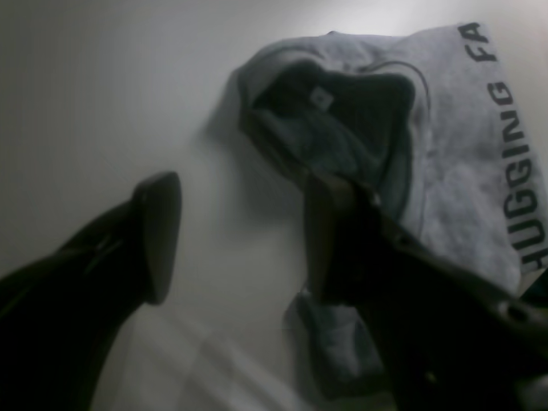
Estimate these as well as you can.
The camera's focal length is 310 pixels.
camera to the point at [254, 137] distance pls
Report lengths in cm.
17.1cm.
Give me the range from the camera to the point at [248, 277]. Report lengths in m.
0.161m.
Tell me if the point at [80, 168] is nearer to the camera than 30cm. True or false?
True.
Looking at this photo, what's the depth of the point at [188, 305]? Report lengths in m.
0.143m.
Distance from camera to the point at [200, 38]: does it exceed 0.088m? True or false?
True.
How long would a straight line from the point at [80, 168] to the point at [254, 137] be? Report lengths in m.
0.087m.
